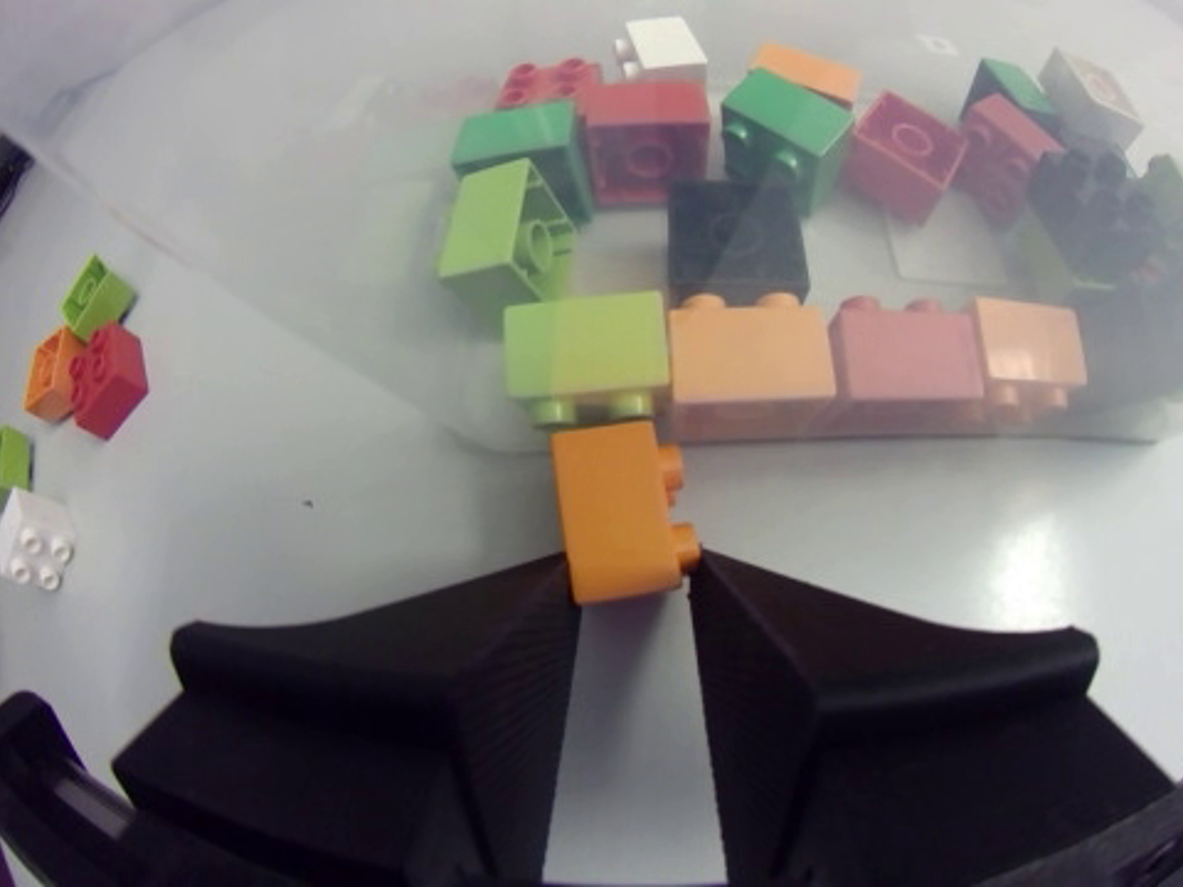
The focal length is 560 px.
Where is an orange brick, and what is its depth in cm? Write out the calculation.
Location: (624, 503)
Opposite edges: (610, 424), (638, 594)
Span in the image = √((638 − 610)² + (594 − 424)²) = 172 px
Physical span ≈ 3.1 cm
Distance = focal length × physical span / span in the image = 560 × 3.1 / 172 = 10.1 cm
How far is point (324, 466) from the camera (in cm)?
13.6
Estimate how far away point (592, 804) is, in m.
0.10
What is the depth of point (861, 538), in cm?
12.4
